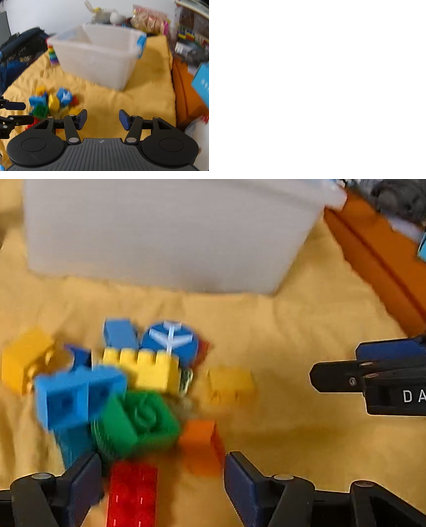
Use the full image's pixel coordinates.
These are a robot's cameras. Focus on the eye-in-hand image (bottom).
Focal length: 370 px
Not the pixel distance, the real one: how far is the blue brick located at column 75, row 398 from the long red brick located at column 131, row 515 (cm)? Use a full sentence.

Measured in 3D, the distance from the blue brick located at column 75, row 398 to the long red brick located at column 131, row 515 is 6.6 cm.

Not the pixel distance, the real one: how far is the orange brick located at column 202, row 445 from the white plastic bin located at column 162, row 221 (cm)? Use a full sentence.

Measured in 3D, the distance from the orange brick located at column 202, row 445 to the white plastic bin located at column 162, row 221 is 17.2 cm.

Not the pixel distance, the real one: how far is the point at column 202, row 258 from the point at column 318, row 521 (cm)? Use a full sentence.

Measured in 3D, the distance from the point at column 202, row 258 to the point at column 318, row 521 is 25.0 cm.

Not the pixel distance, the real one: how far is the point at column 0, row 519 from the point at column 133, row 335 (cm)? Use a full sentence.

Measured in 3D, the distance from the point at column 0, row 519 to the point at column 133, row 335 is 18.4 cm.

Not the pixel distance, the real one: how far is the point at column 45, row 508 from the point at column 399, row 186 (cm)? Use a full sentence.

Measured in 3D, the distance from the point at column 45, row 508 to the point at column 399, row 186 is 54.3 cm.

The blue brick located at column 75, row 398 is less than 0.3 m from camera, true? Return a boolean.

True

